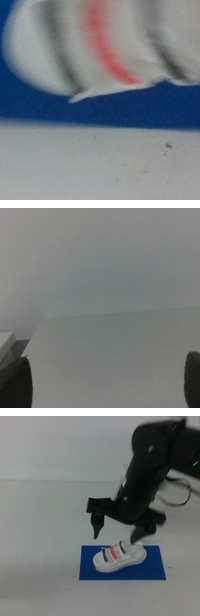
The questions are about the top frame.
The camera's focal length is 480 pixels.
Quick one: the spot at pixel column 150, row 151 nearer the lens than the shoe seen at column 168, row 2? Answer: No.
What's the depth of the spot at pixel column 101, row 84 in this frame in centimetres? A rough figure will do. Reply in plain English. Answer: The camera is 21 cm from the spot at pixel column 101, row 84.
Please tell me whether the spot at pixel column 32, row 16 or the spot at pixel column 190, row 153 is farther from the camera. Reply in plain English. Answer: I'd go with the spot at pixel column 190, row 153.
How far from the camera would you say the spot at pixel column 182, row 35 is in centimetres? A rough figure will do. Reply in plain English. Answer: Roughly 19 cm from the viewpoint.
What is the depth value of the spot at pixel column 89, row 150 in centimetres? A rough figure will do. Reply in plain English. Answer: Estimated at 24 cm.
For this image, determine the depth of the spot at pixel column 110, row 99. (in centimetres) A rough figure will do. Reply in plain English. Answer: It's roughly 23 cm from the lens.
